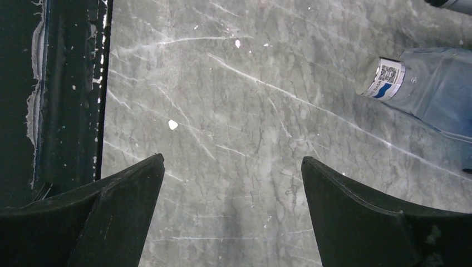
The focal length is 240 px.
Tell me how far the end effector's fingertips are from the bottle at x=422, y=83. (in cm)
Close to 15.1 cm.
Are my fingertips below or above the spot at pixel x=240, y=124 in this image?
The fingertips appear below the spot at pixel x=240, y=124 in the image.
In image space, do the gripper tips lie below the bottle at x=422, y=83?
Yes.
